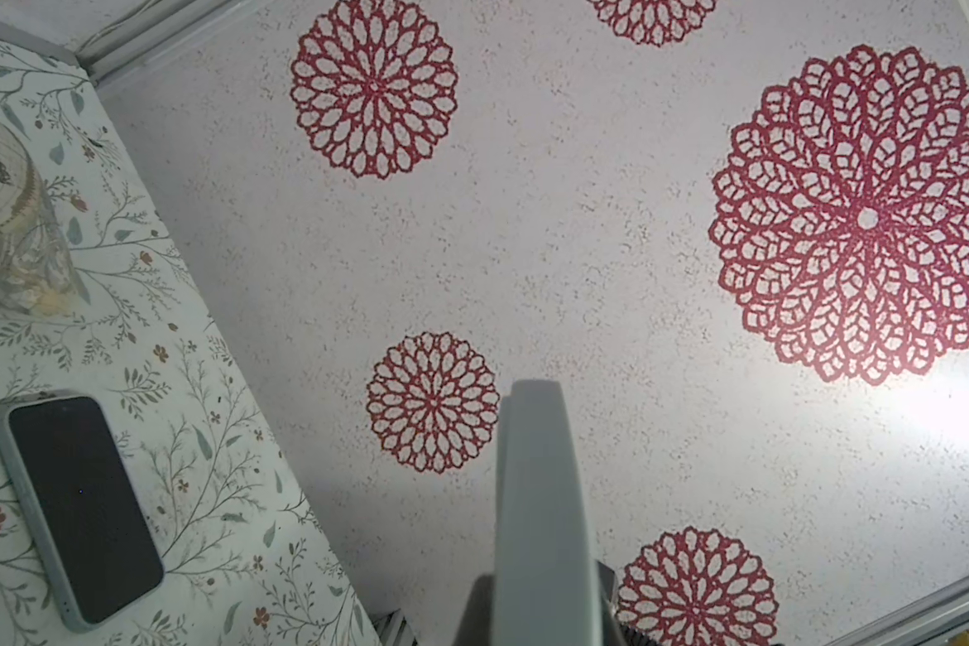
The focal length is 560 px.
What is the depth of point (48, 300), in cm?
41.3
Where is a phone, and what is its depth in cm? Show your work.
Pixel: (55, 441)
Endpoints: (38, 397), (119, 609)
Apparent span = √((119 - 38)² + (609 - 397)²) = 227 px
Physical span ≈ 14.9 cm
Depth = focal length × physical span / apparent span = 560 × 14.9 / 227 = 36.8 cm
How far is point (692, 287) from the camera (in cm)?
68.7
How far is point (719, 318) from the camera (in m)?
0.689
